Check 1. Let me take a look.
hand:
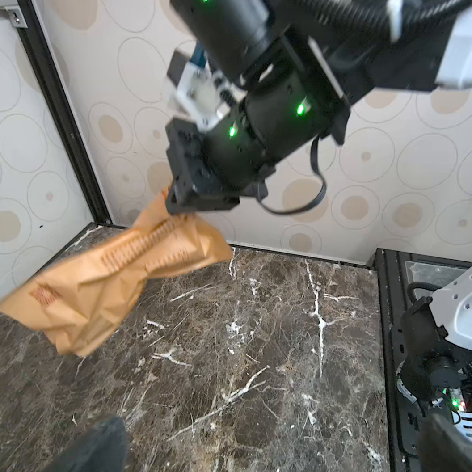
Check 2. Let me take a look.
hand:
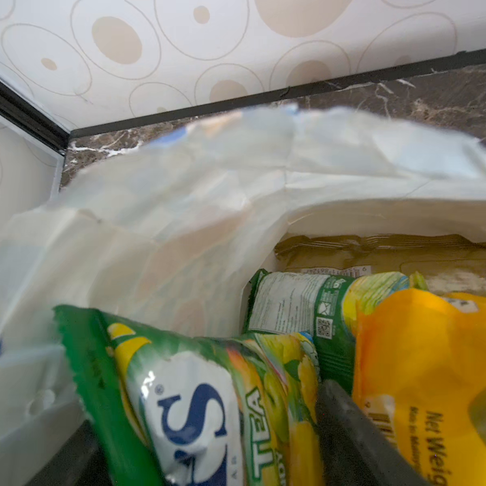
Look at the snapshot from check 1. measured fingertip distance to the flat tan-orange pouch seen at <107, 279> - 294 mm.
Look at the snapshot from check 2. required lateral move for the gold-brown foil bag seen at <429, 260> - Right.
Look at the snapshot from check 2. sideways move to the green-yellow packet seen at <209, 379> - Left by 4 mm.
